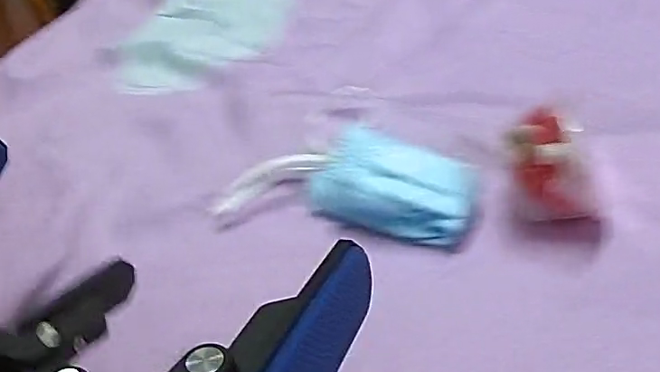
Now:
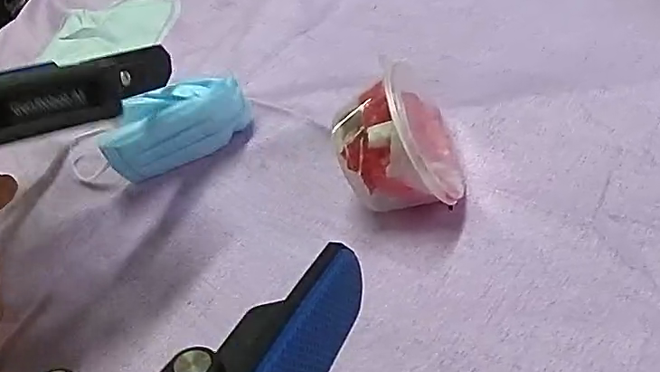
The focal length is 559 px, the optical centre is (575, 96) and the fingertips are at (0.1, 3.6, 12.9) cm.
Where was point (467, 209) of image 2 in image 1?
[611, 227]
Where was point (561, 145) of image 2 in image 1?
out of view
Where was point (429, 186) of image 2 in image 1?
[590, 202]
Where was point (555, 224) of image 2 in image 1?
out of view
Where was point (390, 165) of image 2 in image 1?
[551, 180]
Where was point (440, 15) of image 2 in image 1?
[568, 47]
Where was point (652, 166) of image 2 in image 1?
out of view
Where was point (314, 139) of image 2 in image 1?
[458, 148]
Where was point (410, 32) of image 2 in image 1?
[541, 58]
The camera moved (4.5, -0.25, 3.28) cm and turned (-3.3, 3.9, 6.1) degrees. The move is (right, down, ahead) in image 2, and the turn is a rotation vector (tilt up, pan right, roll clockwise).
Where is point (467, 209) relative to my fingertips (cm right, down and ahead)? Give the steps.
Match in image 1: (611, 227)
Lens distortion: small
With the camera's turn undone = (611, 227) rotated by (3.3, -3.9, -6.1) degrees = (585, 191)
Disparity in x = 585 - 467 = 118 px
Pixels from centre = 585 - 575 = 10 px
Depth = (focal length · move right - pixels from centre · move ahead) / disparity = (559 · 4.5 - 10 · 3.28) / 118 = (2515.5 - 32.8) / 118 = 2482.7 / 118 = 21.0 cm
Right of the camera ≈ -4.2 cm
Down from the camera ≈ 4.4 cm
Offset = (right, down, depth) - fingertips = (-4.2, 4.4, 21.0) - (0.1, 3.6, 12.9) = (-4.3, 0.8, 8.1) cm
Between the fingers? no
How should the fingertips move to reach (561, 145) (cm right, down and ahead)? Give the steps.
Match in image 1: out of view, so can't triangulate
Depth ≈ 23.3 cm
Right of the camera = (x - centre x) · depth / focal length = (561 - 575) · 23.3 / 559 = -0.6 cm
Down from the camera = (y - centre y) · depth / focal length = (145 - 96) · 23.3 / 559 = 2.0 cm
Offset = (right, down, depth) - fingertips = (-0.6, 2.0, 23.3) - (0.1, 3.6, 12.9) = (-0.7, -1.6, 10.4) cm
Between the fingers? no
